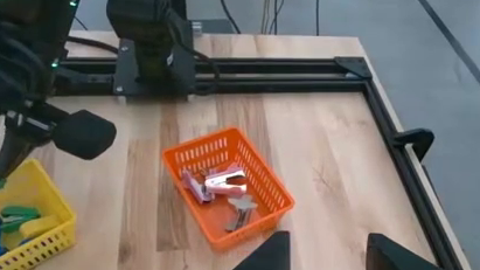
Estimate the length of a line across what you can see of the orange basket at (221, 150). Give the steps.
True size ≈ 11.8 cm
Edges: (189, 207), (264, 161)
Apparent size = √((264 - 189)² + (207 - 161)²) = 88 px
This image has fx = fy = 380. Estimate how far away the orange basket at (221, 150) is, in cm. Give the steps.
Depth = focal length × true size / apparent size = 380 × 11.8 / 88 = 51.0 cm
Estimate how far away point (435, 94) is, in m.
2.19
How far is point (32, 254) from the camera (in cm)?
40.5
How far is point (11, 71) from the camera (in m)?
0.29
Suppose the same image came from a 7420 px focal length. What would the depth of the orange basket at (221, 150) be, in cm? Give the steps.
Depth = focal length × true size / apparent size = 7420 × 11.8 / 88 = 995.0 cm
